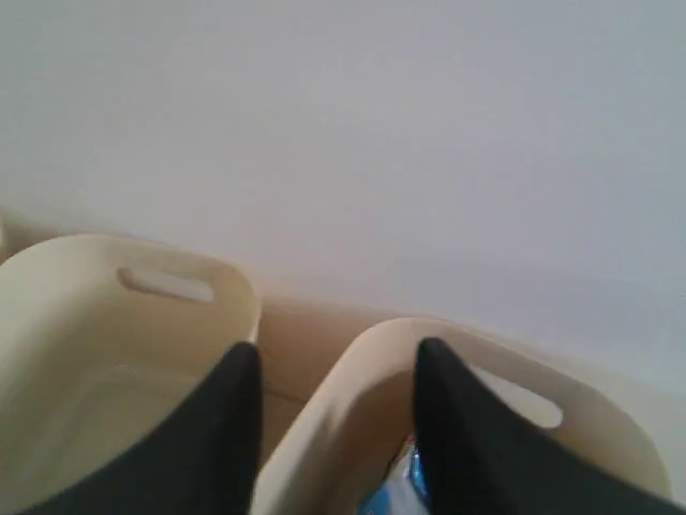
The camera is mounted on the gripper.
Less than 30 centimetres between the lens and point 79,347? no
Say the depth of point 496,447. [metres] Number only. 0.075
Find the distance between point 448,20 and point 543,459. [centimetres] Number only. 19.9
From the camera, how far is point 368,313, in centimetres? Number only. 36.2
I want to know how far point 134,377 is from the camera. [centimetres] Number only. 45.1
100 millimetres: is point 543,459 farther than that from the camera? no
